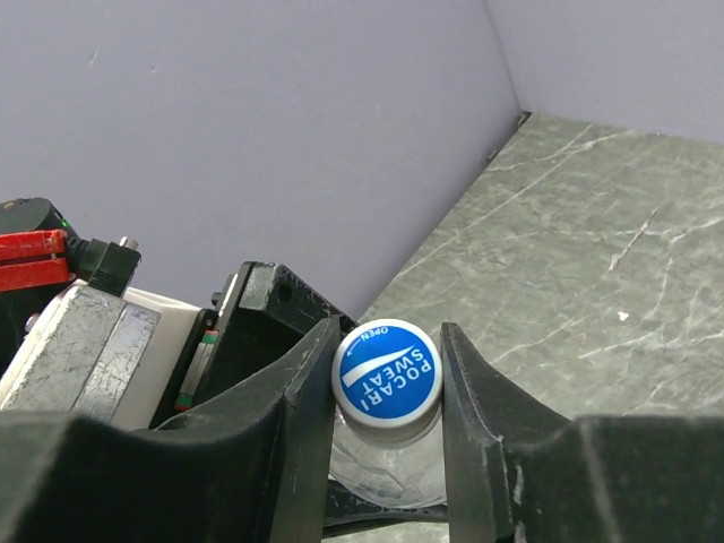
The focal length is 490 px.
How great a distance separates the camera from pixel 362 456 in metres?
0.186

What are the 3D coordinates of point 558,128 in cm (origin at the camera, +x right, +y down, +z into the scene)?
(31.1, -22.7, 74.9)

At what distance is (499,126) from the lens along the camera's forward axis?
810mm

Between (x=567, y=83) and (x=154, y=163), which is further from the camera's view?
(x=567, y=83)

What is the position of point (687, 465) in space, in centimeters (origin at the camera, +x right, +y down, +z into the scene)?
(2.1, 1.2, 2.9)

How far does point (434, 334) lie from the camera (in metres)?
0.654

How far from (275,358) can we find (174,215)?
42.5 cm

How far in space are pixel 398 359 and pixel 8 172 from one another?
0.505 m

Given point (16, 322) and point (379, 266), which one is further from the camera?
point (379, 266)

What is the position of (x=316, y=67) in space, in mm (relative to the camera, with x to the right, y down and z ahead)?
(-55, -250, 606)

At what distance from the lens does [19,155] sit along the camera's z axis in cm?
48.3

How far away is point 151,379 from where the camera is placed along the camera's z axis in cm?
15.3

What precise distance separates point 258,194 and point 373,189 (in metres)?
0.172

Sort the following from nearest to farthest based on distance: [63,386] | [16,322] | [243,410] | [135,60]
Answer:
[243,410]
[63,386]
[16,322]
[135,60]

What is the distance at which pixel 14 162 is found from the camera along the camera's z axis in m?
0.482

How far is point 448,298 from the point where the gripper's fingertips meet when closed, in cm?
53.9

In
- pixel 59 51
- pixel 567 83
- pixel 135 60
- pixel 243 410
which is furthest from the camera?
pixel 567 83

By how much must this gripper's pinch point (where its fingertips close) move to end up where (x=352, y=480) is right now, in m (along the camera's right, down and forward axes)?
(-0.012, 0.063, 0.042)

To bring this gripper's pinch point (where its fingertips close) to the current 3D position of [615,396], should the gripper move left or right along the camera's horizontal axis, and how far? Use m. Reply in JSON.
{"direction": "right", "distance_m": 0.254}

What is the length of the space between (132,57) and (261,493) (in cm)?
53.7

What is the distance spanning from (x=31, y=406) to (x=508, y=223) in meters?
0.647

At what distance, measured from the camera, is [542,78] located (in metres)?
0.740

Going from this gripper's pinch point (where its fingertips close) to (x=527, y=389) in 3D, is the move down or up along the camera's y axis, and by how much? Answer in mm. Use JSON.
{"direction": "down", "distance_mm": 116}

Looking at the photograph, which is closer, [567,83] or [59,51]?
[59,51]

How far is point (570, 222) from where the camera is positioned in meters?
0.636

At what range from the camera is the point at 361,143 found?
675 millimetres

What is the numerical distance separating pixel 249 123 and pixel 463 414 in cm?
56.0
